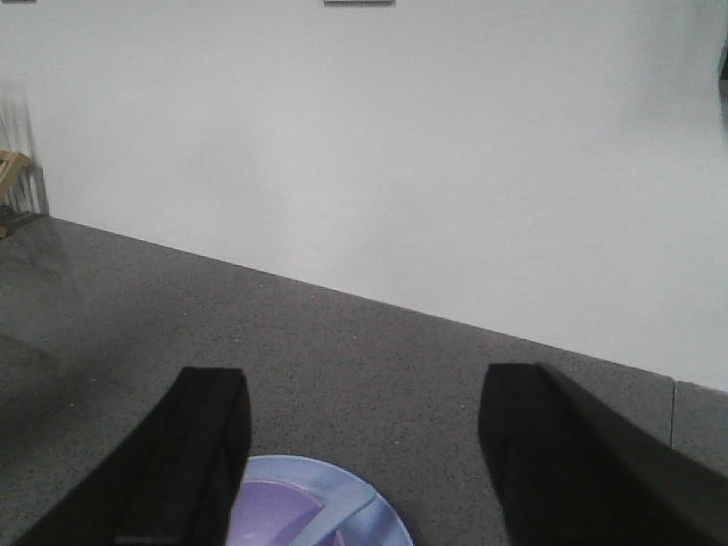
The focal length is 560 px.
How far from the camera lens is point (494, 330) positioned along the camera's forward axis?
0.673 metres

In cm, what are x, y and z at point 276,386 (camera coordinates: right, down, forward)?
(-9.2, 13.7, 58.9)

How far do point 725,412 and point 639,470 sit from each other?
58.5 centimetres

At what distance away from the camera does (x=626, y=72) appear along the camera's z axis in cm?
49.9

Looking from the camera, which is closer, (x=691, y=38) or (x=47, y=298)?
(x=691, y=38)

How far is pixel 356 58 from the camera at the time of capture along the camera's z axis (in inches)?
24.11

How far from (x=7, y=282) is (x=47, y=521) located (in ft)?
2.829

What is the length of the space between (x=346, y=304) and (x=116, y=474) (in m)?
0.654

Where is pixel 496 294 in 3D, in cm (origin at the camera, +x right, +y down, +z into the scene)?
(15.4, 4.5, 65.2)

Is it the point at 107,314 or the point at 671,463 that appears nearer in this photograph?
the point at 671,463

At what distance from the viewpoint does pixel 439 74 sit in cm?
57.7

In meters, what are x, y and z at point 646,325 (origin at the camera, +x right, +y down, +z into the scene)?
(0.292, 0.073, 0.585)

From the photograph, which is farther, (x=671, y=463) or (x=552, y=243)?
(x=552, y=243)

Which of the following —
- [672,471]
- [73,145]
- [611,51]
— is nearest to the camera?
[672,471]

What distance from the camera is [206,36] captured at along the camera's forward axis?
691 mm

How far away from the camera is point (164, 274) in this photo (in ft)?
2.664

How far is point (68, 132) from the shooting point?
88.6 centimetres

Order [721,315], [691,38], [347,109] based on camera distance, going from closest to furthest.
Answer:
[691,38] < [721,315] < [347,109]

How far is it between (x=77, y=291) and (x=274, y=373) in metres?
0.348

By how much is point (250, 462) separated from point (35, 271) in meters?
0.548

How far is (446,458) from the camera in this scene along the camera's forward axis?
0.498 m

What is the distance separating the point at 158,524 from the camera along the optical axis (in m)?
0.070

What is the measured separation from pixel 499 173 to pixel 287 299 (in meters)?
0.324
